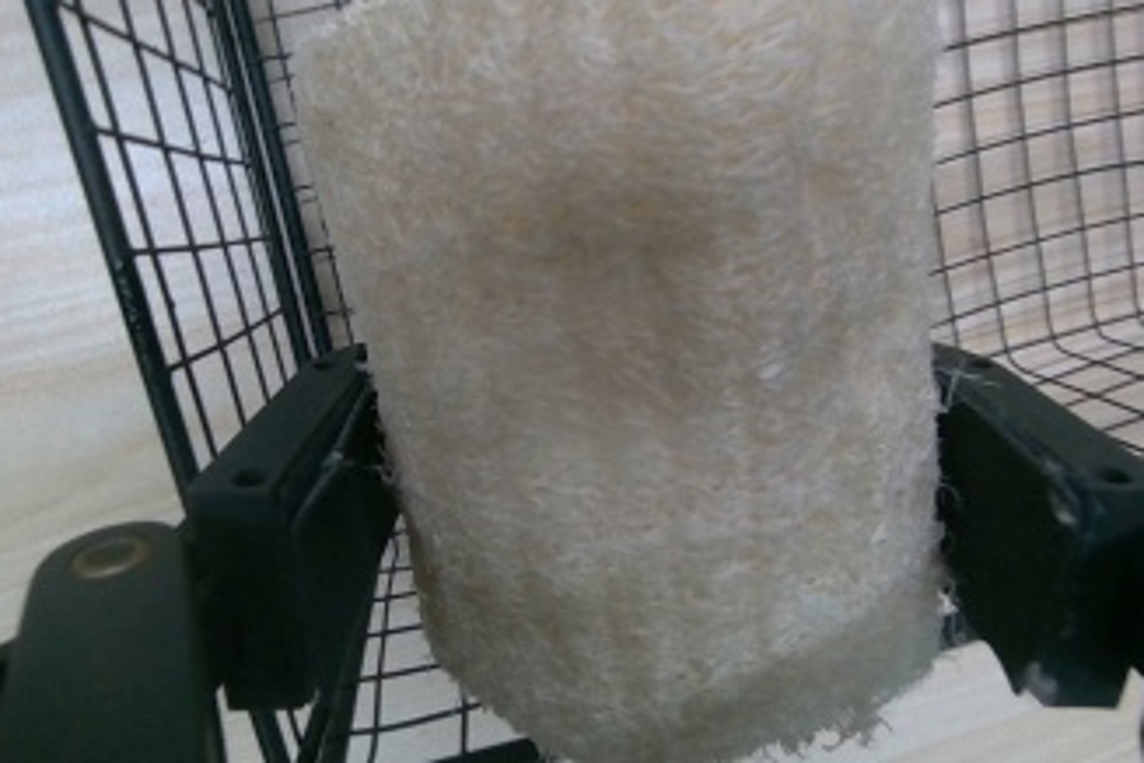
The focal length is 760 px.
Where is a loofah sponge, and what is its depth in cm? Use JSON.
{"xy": [617, 106], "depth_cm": 5.6}
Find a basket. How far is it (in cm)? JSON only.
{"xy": [1124, 78], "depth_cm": 19.1}
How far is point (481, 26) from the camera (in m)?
0.056
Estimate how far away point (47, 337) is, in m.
0.155
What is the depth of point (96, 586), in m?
0.061
